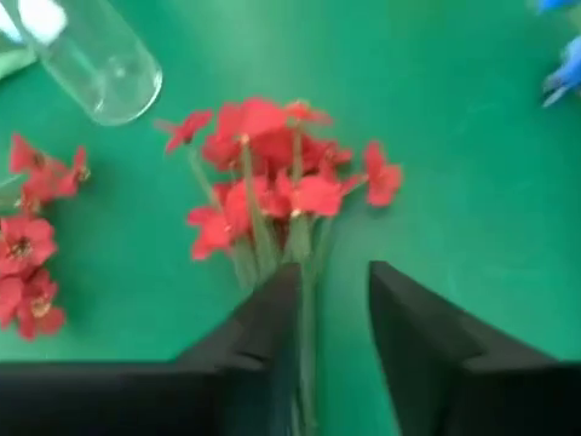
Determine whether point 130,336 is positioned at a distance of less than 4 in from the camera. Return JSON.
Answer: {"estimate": false}
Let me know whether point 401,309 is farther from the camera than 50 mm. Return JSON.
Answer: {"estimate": true}
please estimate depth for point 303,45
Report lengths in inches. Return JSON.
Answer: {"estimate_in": 10.7}
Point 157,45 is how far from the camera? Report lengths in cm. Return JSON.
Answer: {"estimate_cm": 29.0}
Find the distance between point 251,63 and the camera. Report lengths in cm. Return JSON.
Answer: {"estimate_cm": 27.3}
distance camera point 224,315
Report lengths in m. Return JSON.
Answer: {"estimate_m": 0.220}
